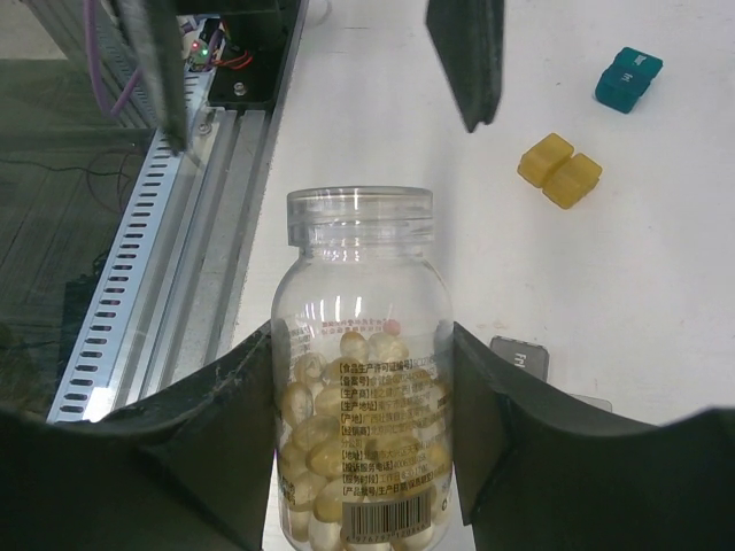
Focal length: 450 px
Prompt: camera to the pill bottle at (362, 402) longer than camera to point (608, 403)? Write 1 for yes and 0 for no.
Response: 0

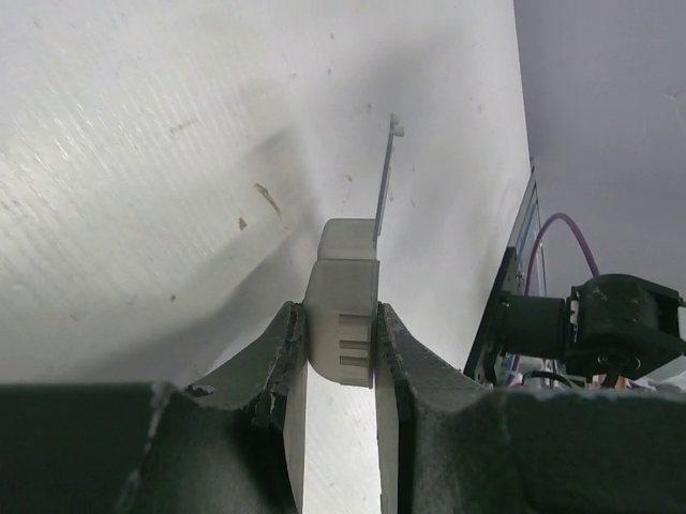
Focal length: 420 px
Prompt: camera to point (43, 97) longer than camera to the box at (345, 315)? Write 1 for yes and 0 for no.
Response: 0

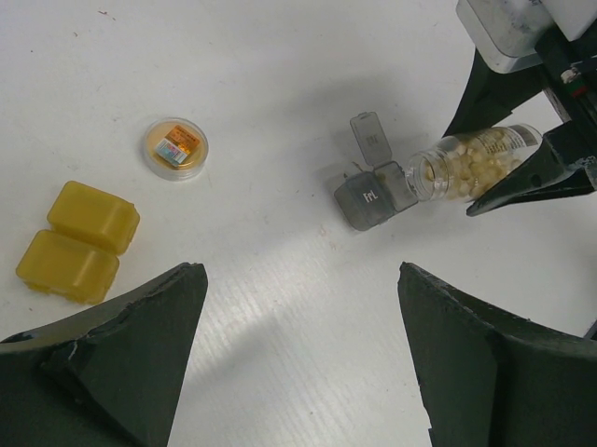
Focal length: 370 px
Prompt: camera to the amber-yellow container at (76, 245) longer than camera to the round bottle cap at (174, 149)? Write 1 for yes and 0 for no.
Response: 0

